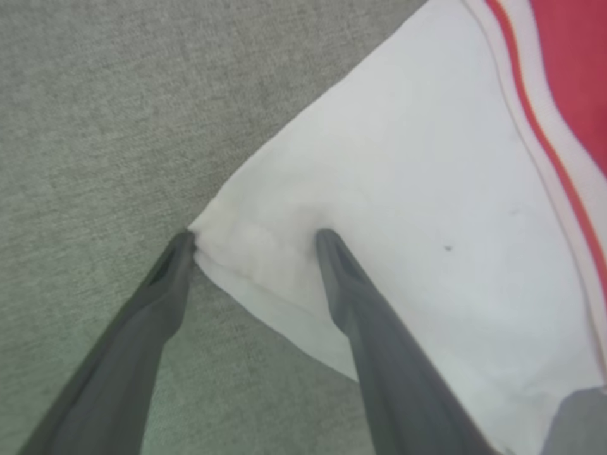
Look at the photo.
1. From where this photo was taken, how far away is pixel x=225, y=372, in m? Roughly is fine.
0.10 m.
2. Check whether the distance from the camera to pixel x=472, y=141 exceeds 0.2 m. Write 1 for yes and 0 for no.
0
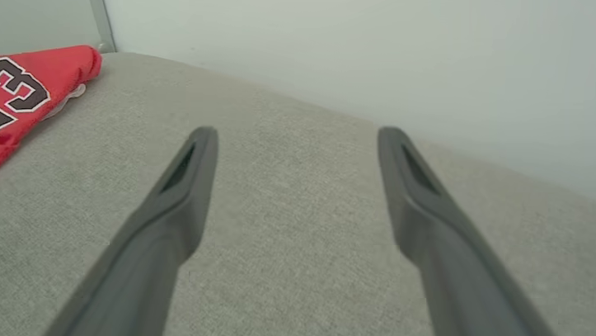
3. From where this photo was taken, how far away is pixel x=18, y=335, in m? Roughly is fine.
0.25 m.
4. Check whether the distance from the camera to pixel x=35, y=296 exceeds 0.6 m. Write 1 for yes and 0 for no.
0
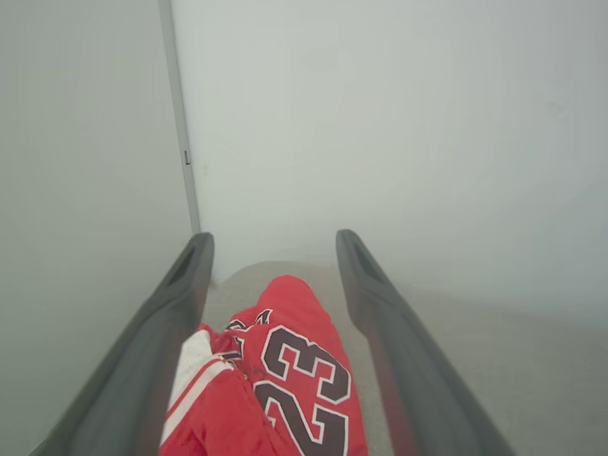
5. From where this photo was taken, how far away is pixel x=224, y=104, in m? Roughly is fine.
0.63 m.
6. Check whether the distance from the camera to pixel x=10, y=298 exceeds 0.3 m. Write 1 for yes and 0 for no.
1
